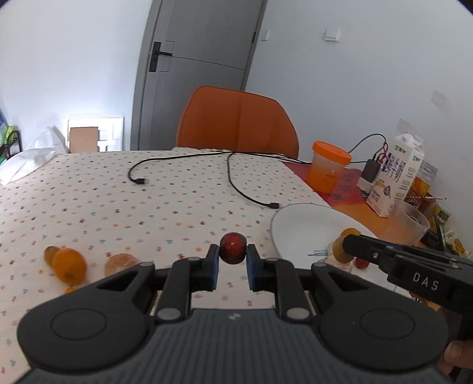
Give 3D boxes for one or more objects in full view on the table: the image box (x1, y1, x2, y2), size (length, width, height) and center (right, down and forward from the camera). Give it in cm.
orange fruit: [51, 248, 87, 285]; [3.9, 2.5, 3.6]; [-17.0, 7.9, 16.6] cm

